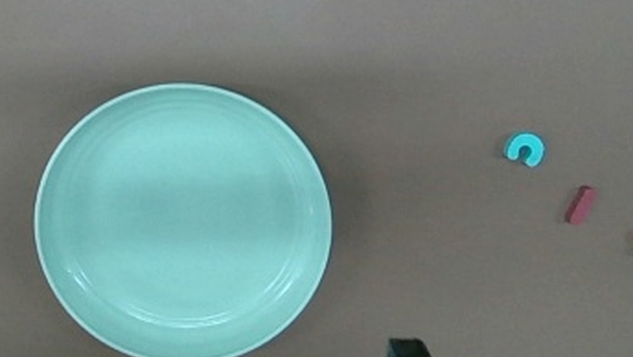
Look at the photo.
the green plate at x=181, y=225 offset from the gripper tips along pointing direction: 32.8 centimetres
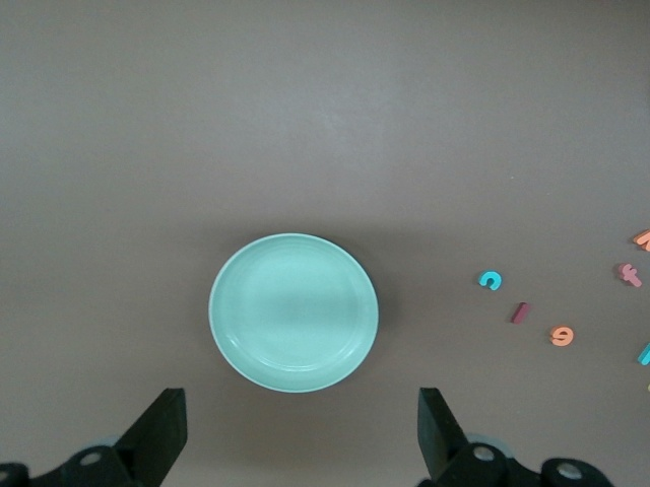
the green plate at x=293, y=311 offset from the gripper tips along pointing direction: 31.5 centimetres
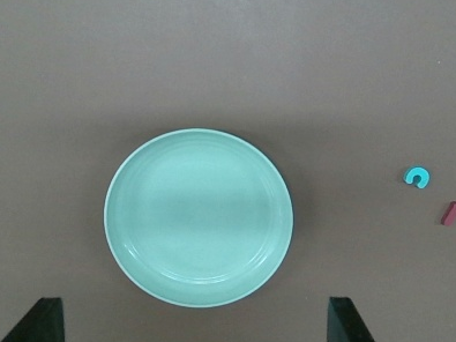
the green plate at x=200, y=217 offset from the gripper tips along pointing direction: 32.2 centimetres
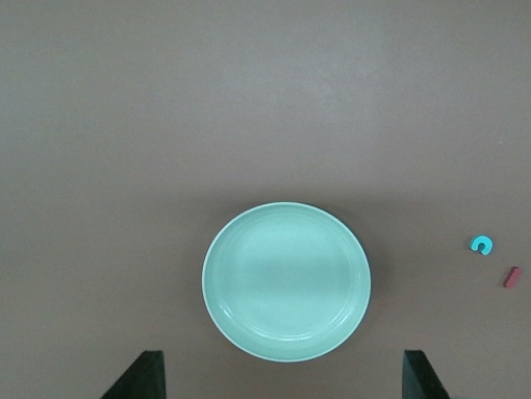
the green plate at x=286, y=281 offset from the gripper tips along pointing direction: 32.6 centimetres
